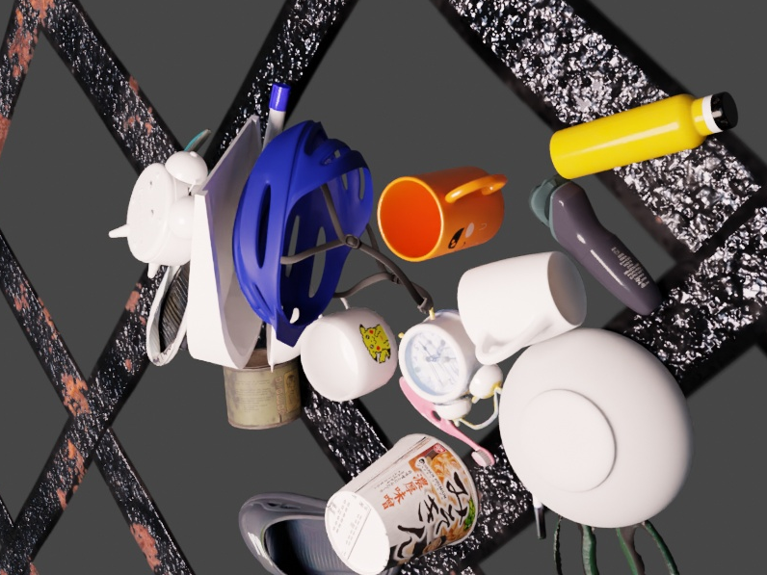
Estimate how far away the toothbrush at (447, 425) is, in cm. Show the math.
Edge pixels: (399, 384), (492, 465)
True size across the view ≈ 12.8 cm
Size in the image = √((492 - 399)² + (465 - 384)²) = 123 px
Focal length ≈ 880 px
Depth = focal length × true size / size in the image = 880 × 12.8 / 123 = 91.6 cm
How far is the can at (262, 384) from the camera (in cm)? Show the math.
Edge pixels: (262, 348), (262, 430)
True size across the view ≈ 9.8 cm
Size in the image = 430 - 348 = 82 px
Depth = focal length × true size / size in the image = 880 × 9.8 / 82 = 105.2 cm
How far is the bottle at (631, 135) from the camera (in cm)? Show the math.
Edge pixels: (550, 157), (736, 108)
True size across the view ≈ 15.5 cm
Size in the image = √((736 - 550)² + (157 - 108)²) = 192 px
Depth = focal length × true size / size in the image = 880 × 15.5 / 192 = 71.0 cm
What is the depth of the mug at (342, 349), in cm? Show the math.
Edge pixels: (300, 354), (397, 354)
True size across the view ≈ 10.6 cm
Size in the image = 397 - 300 = 97 px
Depth = focal length × true size / size in the image = 880 × 10.6 / 97 = 96.2 cm
